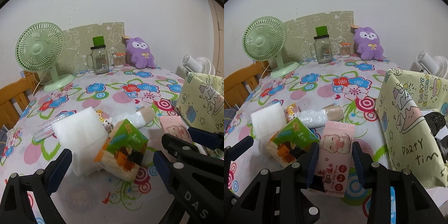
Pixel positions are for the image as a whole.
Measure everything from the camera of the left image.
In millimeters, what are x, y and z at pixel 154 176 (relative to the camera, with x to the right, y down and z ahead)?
(59, 89, 119)

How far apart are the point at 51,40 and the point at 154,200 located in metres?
0.502

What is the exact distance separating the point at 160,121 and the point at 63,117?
204mm

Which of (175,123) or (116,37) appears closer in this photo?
(175,123)

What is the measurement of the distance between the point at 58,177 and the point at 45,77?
64.6 cm

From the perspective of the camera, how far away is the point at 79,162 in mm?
125

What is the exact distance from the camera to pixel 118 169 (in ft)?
0.350

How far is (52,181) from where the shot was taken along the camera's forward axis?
61 mm

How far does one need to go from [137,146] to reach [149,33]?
70.7 cm

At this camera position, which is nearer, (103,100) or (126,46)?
(103,100)

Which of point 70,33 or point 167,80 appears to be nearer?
point 167,80

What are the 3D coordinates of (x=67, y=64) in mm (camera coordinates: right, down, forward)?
(-256, -282, 533)

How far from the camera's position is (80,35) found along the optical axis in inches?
17.99

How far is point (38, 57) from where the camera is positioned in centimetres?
28.8

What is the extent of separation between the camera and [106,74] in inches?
18.89

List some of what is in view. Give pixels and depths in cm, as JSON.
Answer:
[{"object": "white foam block", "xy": [80, 134], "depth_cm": 14.0}]

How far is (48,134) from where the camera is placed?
0.197 m

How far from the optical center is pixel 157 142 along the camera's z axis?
0.537 ft
